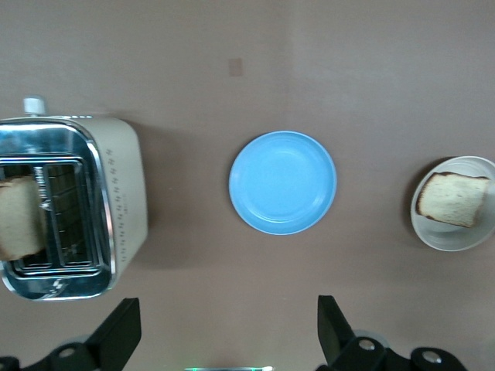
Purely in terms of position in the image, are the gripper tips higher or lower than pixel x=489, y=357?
Higher

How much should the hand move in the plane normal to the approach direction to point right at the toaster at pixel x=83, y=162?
198 millimeters left, 77 millimeters up

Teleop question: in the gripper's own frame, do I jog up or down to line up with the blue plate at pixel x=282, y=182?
Up

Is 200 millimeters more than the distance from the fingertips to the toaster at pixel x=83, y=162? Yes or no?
No

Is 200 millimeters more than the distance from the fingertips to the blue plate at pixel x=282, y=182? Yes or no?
No

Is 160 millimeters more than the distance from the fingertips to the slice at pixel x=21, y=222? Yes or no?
No

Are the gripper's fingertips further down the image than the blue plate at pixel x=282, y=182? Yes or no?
Yes

